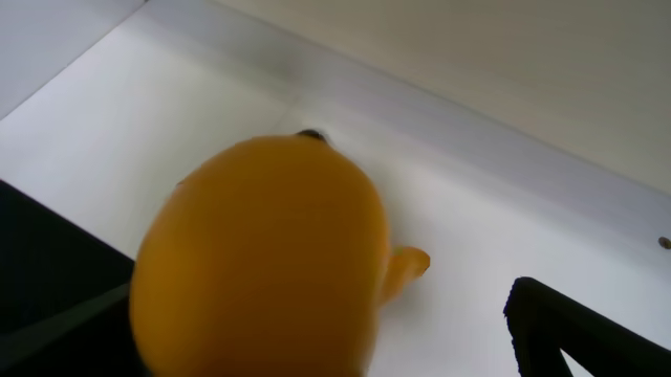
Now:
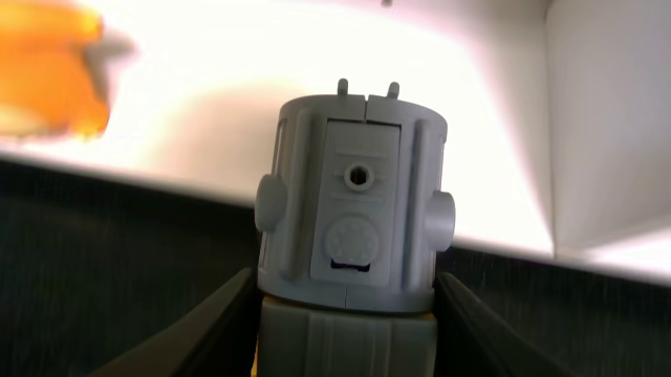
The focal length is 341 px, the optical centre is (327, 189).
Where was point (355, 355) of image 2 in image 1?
moved
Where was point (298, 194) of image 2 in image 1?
moved
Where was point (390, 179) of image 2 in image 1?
moved
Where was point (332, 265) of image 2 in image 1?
moved
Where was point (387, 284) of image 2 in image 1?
moved
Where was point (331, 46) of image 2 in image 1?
[620, 276]
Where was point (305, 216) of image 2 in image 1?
moved
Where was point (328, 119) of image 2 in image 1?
moved
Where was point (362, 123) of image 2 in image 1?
moved
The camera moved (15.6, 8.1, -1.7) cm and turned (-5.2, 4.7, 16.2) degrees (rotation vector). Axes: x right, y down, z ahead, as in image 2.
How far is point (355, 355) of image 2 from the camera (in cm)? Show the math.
Match in image 1: it moved, so can't triangulate
Estimated depth ≈ 7.5 cm
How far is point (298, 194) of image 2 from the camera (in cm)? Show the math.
Match in image 1: it moved, so can't triangulate
Estimated depth ≈ 8.2 cm
